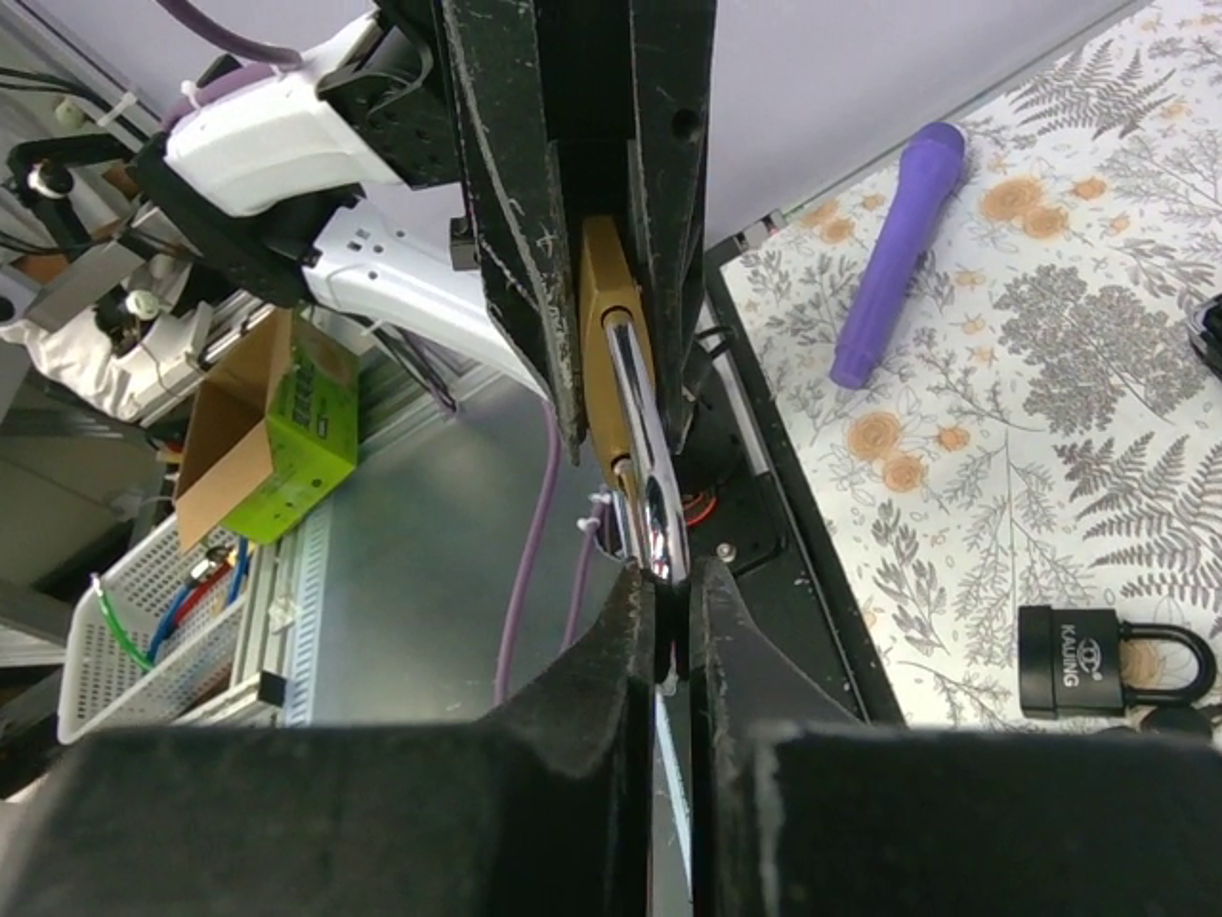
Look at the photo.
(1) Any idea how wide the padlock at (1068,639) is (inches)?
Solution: 2.0
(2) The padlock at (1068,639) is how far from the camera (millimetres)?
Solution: 417
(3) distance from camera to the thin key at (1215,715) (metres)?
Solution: 0.389
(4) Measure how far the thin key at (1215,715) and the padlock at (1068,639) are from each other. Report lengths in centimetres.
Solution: 7.1
